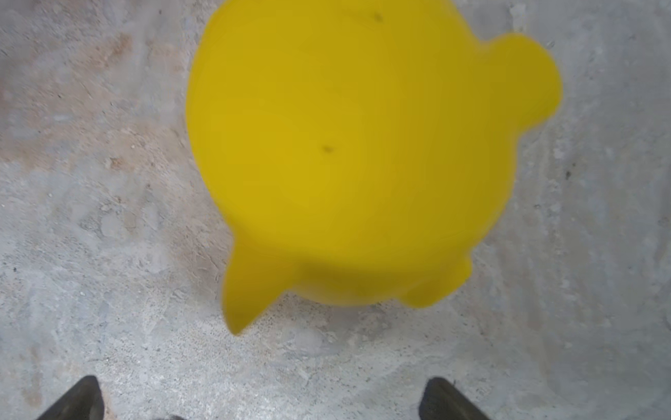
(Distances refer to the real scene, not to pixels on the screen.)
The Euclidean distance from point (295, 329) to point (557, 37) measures 19.5 cm.
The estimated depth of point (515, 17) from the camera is 20.3 cm.
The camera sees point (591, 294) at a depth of 19.8 cm.
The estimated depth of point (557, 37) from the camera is 20.5 cm.
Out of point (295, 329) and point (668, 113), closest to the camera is point (295, 329).
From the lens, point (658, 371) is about 20.0 cm away.
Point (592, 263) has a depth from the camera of 19.9 cm.
